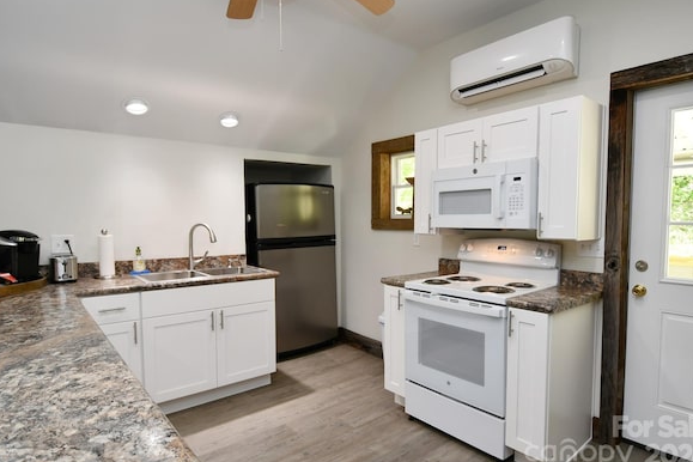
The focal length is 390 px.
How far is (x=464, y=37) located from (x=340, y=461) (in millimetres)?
2909

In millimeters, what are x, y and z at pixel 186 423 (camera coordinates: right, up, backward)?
(-1032, -1238, -2509)

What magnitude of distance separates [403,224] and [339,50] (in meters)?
1.46

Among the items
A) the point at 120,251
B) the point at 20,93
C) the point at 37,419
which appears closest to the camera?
the point at 37,419

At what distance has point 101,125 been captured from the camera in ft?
9.05

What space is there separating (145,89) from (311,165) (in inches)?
67.2

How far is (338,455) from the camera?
2130 mm

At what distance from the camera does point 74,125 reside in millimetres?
2688

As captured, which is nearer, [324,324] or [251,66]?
[251,66]

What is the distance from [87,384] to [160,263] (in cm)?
228

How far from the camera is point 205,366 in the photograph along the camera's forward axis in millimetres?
2686

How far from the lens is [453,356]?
2.20 m

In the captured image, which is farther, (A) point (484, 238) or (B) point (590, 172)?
(A) point (484, 238)

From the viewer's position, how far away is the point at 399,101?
3.37 meters

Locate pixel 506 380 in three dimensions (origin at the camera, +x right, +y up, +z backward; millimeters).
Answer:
(821, -762, -1960)

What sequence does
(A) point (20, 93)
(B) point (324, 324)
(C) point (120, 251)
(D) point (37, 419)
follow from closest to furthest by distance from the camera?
(D) point (37, 419)
(A) point (20, 93)
(C) point (120, 251)
(B) point (324, 324)

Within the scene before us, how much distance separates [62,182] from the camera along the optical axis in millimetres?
2670

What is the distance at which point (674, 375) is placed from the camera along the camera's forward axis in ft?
6.57

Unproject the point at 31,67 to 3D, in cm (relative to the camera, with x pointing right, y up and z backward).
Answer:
(-184, 96, -230)

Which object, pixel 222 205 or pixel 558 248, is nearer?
pixel 558 248

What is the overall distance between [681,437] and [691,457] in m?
0.09

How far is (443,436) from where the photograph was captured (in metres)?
2.30

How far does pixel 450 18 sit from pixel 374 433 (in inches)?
108
